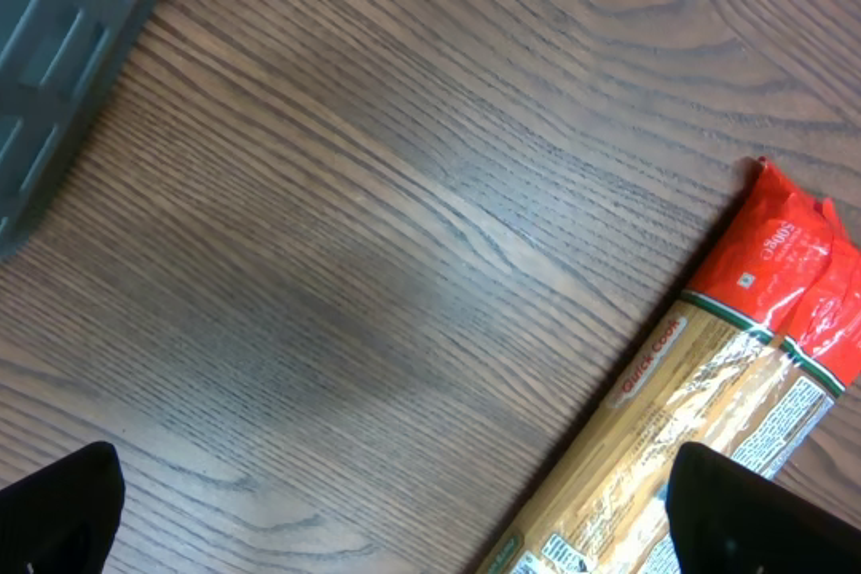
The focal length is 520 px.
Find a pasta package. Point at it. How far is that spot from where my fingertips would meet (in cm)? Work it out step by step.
Where the fingertips would meet: pixel (383, 471), depth ≈ 9.5 cm
Pasta package: pixel (774, 326), depth ≈ 21.7 cm
Forward = object depth − fingertip depth = 21.7 − 9.5 = 12.2 cm
Right of the fingertips ≈ 16.4 cm
Down from the fingertips ≈ -1.8 cm
Total distance = √(forward² + right² + down²) = √(12.2² + 16.4² + (-1.8)²) = 20.5 cm
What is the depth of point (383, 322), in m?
0.236
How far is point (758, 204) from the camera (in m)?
0.225
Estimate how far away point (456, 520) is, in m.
0.252
